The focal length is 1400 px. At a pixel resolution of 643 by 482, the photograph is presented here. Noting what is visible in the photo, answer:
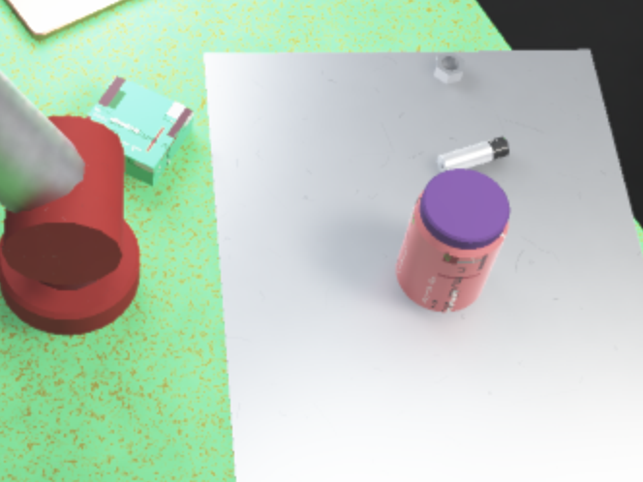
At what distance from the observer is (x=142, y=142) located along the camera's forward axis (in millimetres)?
1224

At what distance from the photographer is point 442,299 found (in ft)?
3.852

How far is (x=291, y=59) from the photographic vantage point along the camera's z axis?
133.0cm

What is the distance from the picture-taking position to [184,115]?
1245 mm

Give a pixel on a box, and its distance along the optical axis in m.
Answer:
(144, 126), 1.233 m

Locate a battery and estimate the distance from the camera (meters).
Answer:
(473,155), 1.272 meters

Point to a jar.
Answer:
[452,241]

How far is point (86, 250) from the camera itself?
1.051 meters

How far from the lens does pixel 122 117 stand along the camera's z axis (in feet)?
4.055

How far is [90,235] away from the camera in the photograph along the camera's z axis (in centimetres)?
103.3

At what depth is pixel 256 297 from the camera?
1.185 m
